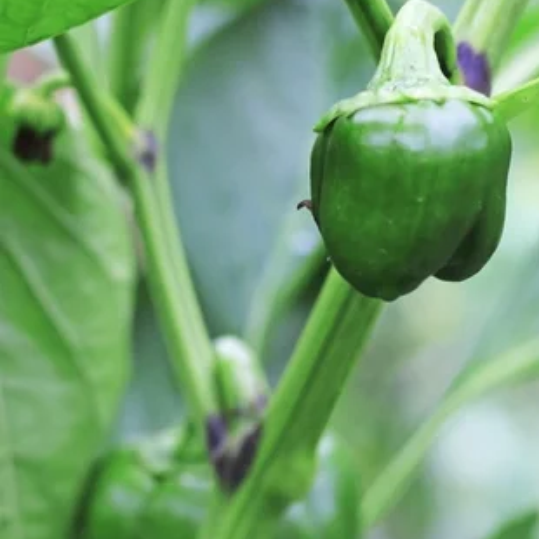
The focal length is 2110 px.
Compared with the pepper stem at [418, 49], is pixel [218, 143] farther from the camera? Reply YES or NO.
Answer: YES
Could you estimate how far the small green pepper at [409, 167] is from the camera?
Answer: 39.3 cm
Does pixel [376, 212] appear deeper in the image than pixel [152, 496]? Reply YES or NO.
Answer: NO
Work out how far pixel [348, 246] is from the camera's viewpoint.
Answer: 39.7 cm
